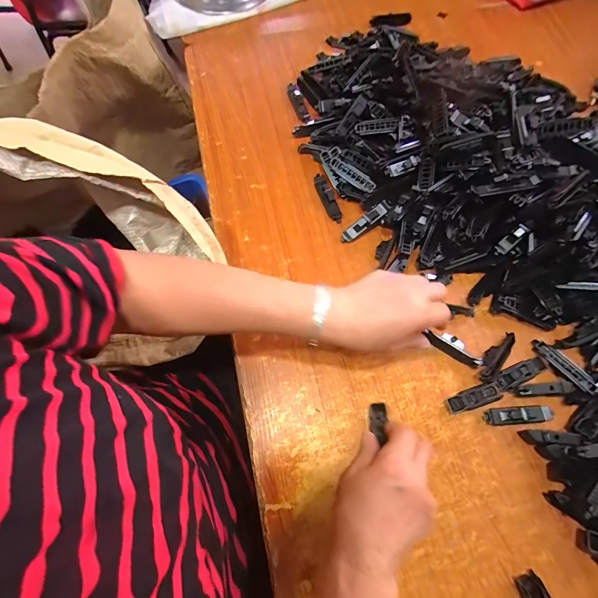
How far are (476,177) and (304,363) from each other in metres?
0.330

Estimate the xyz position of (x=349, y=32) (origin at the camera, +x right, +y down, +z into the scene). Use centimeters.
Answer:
(9.1, -47.9, 62.5)

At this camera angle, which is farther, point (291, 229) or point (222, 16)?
point (222, 16)

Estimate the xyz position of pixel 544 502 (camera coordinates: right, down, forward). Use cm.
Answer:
(26.2, 21.8, 37.1)

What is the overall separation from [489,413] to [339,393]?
17.5cm

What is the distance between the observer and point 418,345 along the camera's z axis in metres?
0.372

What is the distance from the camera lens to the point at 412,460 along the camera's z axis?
31.1 cm

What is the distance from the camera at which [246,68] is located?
59.6 cm

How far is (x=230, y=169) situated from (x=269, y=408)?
0.350 metres

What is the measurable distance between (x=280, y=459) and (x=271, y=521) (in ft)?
0.190

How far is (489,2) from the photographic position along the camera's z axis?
26.99 inches

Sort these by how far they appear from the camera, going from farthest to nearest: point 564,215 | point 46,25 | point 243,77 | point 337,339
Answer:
point 46,25
point 243,77
point 564,215
point 337,339

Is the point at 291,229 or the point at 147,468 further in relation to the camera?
the point at 291,229

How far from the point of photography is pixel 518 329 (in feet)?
1.452

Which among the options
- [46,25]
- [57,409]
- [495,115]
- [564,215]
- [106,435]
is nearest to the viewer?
[57,409]

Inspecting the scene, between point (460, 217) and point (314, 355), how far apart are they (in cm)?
25.7

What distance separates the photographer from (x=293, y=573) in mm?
340

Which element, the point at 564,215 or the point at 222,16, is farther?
the point at 222,16

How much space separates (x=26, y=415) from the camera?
0.187 m

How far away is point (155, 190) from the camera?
1.201 feet

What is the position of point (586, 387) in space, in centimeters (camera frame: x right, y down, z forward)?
(33.0, 10.1, 39.8)

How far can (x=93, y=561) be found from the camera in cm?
18.9

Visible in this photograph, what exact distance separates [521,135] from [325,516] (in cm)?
51.6
